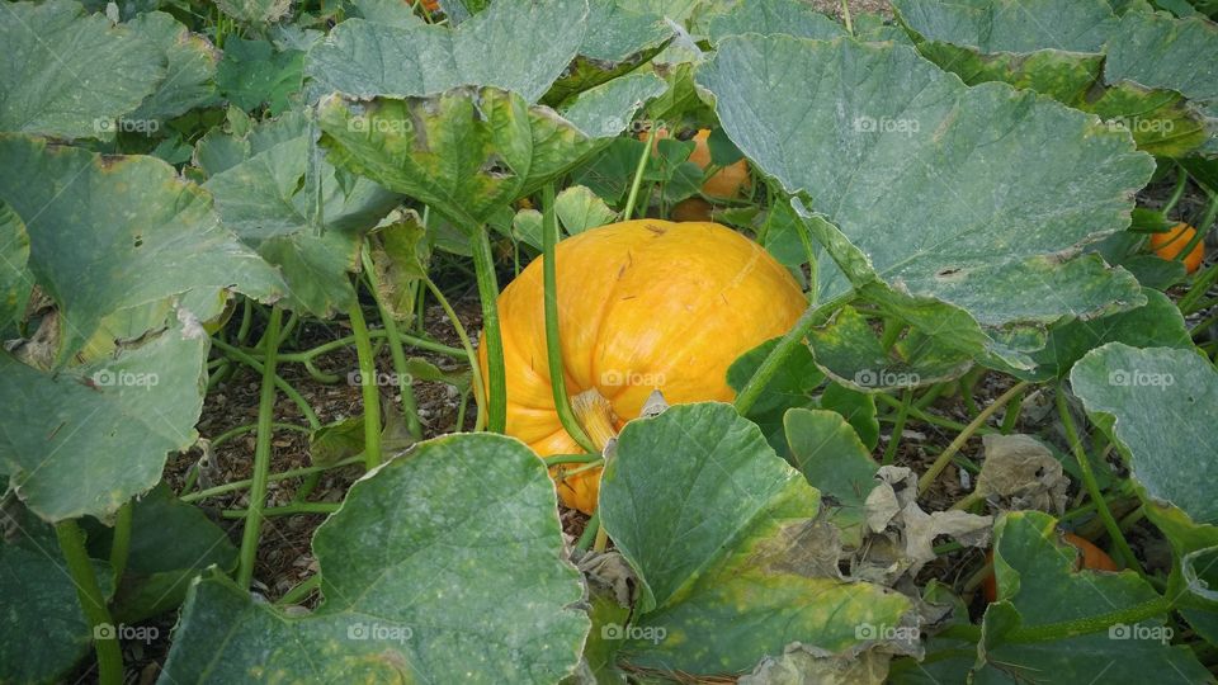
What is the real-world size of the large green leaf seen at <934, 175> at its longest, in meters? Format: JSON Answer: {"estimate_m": 0.43}
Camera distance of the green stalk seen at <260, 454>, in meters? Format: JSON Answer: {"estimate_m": 1.50}
